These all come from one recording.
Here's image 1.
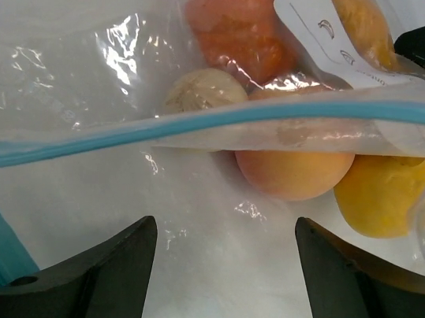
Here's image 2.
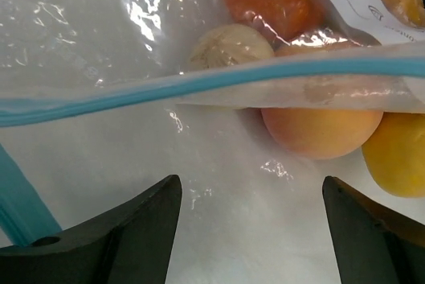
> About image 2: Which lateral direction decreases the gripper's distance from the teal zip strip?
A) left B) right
A
